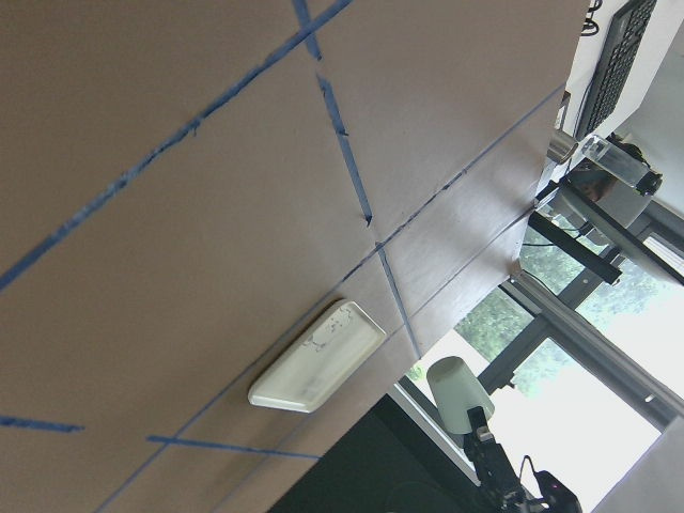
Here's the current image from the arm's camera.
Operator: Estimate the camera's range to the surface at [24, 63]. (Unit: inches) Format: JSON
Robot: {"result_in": 10.4}
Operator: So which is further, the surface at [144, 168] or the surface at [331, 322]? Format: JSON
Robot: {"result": "surface at [331, 322]"}
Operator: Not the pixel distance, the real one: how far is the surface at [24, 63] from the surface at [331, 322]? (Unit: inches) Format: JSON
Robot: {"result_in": 23.3}
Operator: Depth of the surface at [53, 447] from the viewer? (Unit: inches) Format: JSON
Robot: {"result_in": 20.3}
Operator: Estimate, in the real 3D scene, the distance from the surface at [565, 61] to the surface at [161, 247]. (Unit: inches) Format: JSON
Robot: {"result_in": 25.2}
